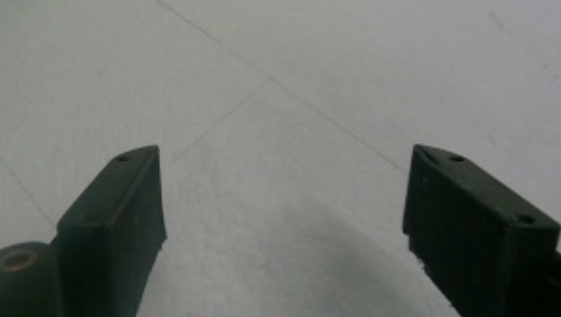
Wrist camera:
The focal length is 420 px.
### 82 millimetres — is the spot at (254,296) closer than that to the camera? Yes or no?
No.

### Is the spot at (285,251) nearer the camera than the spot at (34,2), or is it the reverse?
spot at (285,251)

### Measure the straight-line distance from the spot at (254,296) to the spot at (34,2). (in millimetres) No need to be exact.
166

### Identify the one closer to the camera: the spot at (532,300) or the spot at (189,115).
spot at (532,300)

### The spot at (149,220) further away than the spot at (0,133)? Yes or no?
No.

